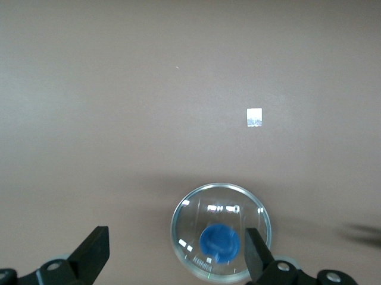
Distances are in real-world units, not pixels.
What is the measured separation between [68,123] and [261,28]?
38.9cm

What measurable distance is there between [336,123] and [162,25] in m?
0.342

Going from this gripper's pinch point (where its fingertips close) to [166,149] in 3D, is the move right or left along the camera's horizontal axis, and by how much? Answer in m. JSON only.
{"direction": "left", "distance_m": 0.036}

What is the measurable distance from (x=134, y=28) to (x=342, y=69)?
36.3 cm

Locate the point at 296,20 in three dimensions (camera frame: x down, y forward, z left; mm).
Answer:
(-208, 381, -173)

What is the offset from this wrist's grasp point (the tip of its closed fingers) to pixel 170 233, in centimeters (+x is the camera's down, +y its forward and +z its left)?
(9.7, 24.9, 2.9)

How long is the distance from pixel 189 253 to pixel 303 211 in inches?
8.30

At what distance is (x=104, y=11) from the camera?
1.384ft

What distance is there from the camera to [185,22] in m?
0.404

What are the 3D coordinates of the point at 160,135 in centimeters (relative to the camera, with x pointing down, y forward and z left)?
(-1.8, 41.3, 5.8)

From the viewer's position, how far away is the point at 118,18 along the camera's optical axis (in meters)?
0.419

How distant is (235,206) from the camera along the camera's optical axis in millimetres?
399

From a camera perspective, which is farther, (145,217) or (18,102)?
(18,102)

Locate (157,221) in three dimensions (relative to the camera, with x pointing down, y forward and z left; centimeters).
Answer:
(13.8, 41.7, 6.3)

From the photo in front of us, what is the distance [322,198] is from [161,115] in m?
0.308

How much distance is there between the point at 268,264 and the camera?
0.111 m

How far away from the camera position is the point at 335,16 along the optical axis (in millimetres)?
373

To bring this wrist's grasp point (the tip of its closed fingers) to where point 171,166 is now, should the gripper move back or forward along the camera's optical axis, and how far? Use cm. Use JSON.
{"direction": "forward", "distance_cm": 24.8}

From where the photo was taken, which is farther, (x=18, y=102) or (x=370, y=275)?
(x=18, y=102)

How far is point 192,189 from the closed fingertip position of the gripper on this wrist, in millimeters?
245

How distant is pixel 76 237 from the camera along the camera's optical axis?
17.23 inches

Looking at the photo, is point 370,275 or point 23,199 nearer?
point 370,275

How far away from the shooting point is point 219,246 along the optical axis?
0.353 meters

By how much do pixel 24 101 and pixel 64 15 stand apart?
0.597ft

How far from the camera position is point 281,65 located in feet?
1.263
